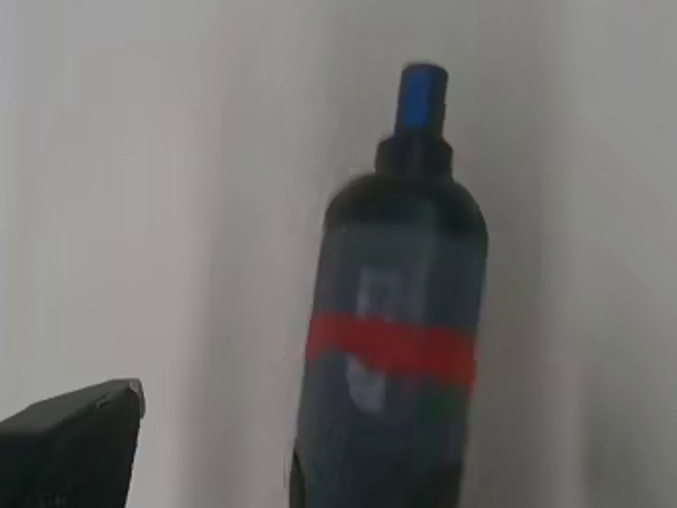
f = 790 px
Q1. Checking: how far is pixel x=644, y=41 from my camera right now, in mm? Roughly is fine.
A1. 170 mm

Q2. From the camera, how far is pixel x=388, y=417, in mm? Roughly is fine.
A2. 135 mm

Q3. does pixel x=240, y=375 sit closer to the lens than pixel x=452, y=393 does
Return a boolean.
A3. false

Q4. Which sits closer to the camera, pixel x=478, y=273 or pixel x=210, y=417, in this frame?
A4. pixel x=478, y=273

Q5. Say the depth of pixel x=608, y=3. In mm, please. Roughly is fine.
A5. 175 mm

Q6. How far apart are pixel x=240, y=375 and pixel x=388, y=417 in real space, point to point, in mm? Roughly is fine.
A6. 52 mm

